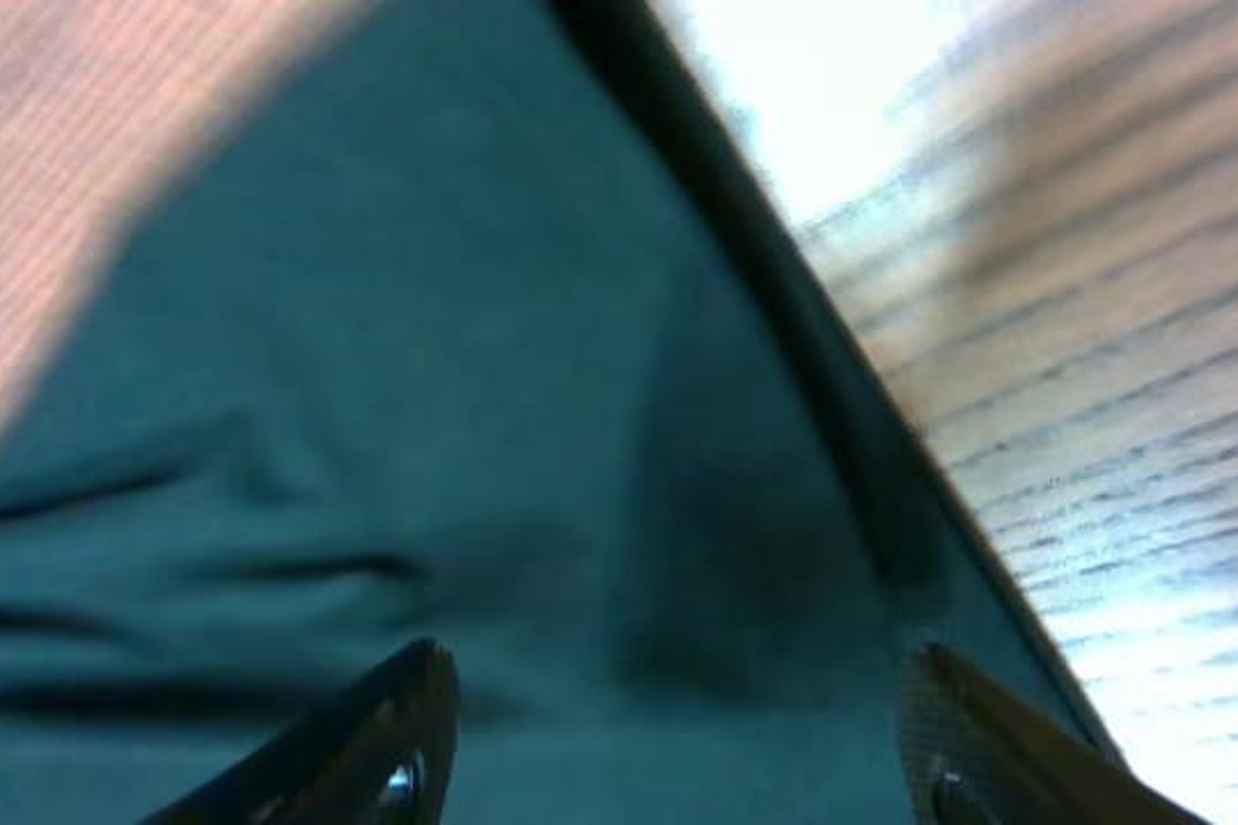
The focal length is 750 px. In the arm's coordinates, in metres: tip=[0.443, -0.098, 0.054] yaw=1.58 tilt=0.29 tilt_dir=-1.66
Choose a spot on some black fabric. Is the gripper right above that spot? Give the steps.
Black fabric: at (418, 413)
Going straight down, the gripper lands at: (764, 467)
Gap right in the picture: about -0.081 m
Gap up in the picture: about 0.001 m
Picture right, in the arm's axes = (cos(yaw), sin(yaw)) = (cos(1.58), sin(1.58)) = (-0.009, 1.000)
Picture up, in the arm's axes = (-sin(yaw), cos(yaw)) = (-1.000, -0.009)
Move = gap right * picture right + gap up * picture up = -0.081 * (-0.009, 1.000) + 0.001 * (-1.000, -0.009) = (0.000, -0.081) m
New position = tip + move = (0.443, -0.098) + (0.000, -0.081) = (0.443, -0.179) m
Distance to move = sqrt(0.000^2 + (-0.081)^2) = 0.081 m
Lined up (within 0.02 m)? 0.081 >= 0.02, so no
